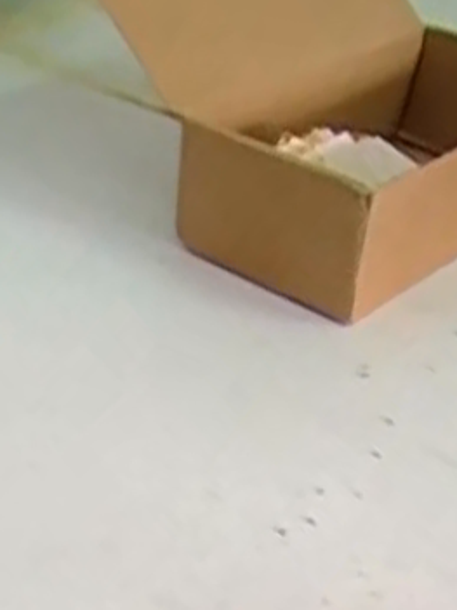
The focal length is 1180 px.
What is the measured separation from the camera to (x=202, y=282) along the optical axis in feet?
2.105

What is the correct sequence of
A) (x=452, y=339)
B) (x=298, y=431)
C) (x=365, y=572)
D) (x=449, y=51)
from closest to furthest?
(x=365, y=572), (x=298, y=431), (x=452, y=339), (x=449, y=51)

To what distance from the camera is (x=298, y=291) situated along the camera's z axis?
636 mm

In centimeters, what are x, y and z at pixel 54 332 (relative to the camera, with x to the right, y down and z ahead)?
(-8.7, 1.4, 59.0)

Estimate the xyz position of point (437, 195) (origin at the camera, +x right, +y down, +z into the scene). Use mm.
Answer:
(112, -58, 644)

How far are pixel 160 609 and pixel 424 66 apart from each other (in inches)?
20.03

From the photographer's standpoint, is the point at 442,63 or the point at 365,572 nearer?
the point at 365,572

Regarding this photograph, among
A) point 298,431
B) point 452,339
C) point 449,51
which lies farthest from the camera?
point 449,51

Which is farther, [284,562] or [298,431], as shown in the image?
[298,431]

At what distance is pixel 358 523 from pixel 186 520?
0.071 metres

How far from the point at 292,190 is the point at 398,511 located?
0.630 feet

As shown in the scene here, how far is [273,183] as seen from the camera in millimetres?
615

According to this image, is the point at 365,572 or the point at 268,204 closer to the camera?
the point at 365,572

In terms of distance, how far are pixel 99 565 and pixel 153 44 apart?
0.305 meters

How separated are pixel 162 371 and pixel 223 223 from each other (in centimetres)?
12.2

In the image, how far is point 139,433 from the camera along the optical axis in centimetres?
51.5

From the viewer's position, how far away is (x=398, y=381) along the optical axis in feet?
1.889

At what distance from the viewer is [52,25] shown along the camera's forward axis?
2.986 ft

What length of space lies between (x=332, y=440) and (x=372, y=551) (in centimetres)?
7.3

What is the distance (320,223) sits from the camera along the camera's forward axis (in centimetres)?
60.8

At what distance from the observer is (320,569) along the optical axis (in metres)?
0.452

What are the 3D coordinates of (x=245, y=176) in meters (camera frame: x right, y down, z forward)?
(0.009, -0.066, 0.626)

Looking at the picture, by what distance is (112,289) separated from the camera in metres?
0.628
